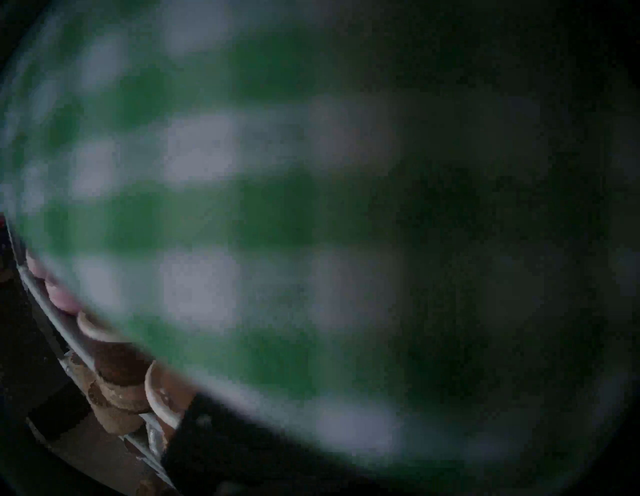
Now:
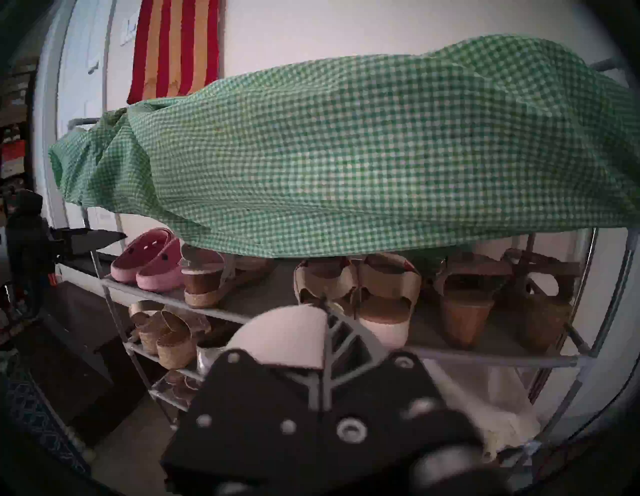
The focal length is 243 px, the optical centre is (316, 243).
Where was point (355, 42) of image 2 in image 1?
out of view
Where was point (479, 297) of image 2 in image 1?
out of view
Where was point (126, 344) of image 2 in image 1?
[61, 361]
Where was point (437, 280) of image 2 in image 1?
out of view
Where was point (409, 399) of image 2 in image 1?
on the gripper
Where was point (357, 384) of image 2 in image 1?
on the gripper
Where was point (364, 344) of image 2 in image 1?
on the gripper
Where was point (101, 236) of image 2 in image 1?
out of view
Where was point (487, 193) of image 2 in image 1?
out of view
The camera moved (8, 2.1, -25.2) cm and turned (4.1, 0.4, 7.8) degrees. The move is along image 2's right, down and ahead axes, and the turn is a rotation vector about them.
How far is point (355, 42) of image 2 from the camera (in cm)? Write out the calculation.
Match in image 1: out of view, so can't triangulate
Depth by eye ≈ 44.6 cm
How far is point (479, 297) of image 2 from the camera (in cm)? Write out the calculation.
Match in image 1: out of view, so can't triangulate
Depth by eye ≈ 26.6 cm
